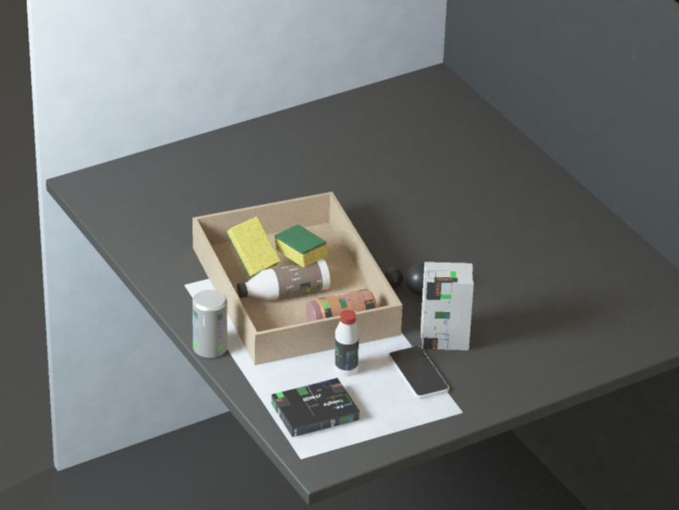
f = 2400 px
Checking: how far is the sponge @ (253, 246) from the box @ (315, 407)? approximately 0.43 metres
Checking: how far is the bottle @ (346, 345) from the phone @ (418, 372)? approximately 0.16 metres
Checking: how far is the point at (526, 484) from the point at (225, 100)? approximately 1.16 metres
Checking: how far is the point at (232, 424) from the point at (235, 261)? approximately 0.94 metres
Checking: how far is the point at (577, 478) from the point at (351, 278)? approximately 0.98 metres
